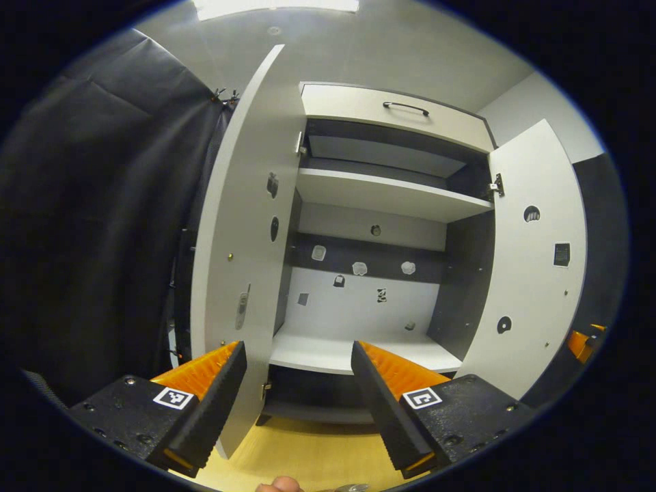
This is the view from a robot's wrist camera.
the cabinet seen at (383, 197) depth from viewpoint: 533mm
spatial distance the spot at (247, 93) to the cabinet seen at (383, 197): 436mm
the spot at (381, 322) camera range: 651mm
